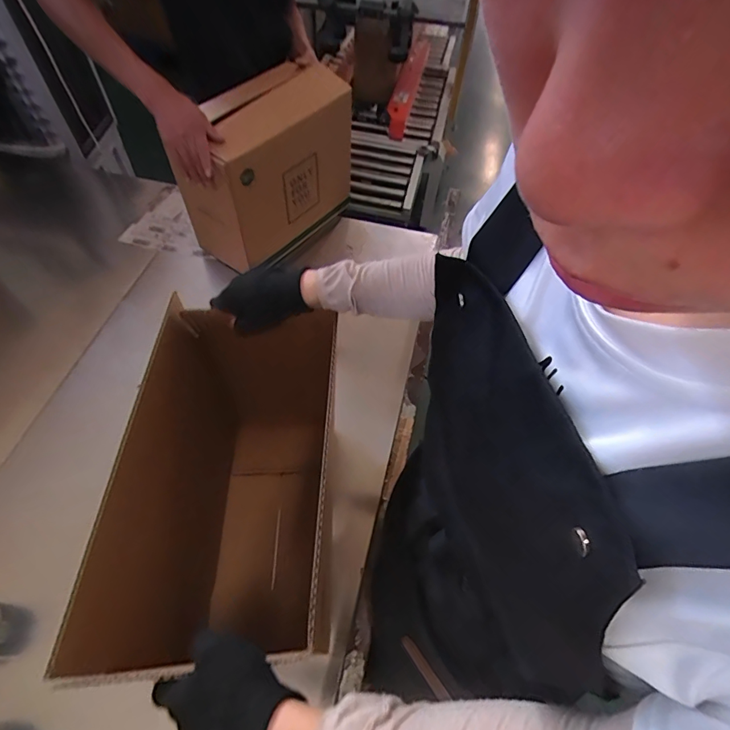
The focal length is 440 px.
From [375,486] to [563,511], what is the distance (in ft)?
2.84

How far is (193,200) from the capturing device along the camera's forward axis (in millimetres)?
1021

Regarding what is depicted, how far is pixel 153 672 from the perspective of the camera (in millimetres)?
340

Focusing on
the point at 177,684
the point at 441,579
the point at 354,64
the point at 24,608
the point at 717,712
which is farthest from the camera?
the point at 354,64

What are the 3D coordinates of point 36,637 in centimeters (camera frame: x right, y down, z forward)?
(-60.0, 49.7, 80.7)

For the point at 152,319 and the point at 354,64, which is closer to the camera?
the point at 152,319

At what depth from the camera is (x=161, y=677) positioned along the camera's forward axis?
0.33 metres

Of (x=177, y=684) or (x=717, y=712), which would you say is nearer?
(x=717, y=712)

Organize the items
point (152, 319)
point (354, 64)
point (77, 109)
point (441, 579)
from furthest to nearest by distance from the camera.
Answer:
point (354, 64) → point (77, 109) → point (152, 319) → point (441, 579)

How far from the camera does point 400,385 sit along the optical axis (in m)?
1.07

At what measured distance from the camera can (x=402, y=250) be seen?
1.24m

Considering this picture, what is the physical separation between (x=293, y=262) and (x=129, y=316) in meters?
0.46

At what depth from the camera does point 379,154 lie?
80.13 inches

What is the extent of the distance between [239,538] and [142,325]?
1.978 feet

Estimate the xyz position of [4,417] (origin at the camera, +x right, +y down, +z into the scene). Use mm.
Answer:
(-1061, 155, 1302)

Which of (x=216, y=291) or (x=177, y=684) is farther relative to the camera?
(x=216, y=291)

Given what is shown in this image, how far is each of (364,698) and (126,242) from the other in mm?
1310

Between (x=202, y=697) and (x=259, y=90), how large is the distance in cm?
114.7

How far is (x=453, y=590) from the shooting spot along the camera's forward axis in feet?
1.32

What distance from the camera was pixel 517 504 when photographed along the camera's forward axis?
23.6 centimetres

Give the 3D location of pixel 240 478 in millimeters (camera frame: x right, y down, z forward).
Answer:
(-242, 220, 857)

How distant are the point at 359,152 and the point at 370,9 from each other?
2.089 ft

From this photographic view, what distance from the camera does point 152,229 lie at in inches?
51.15
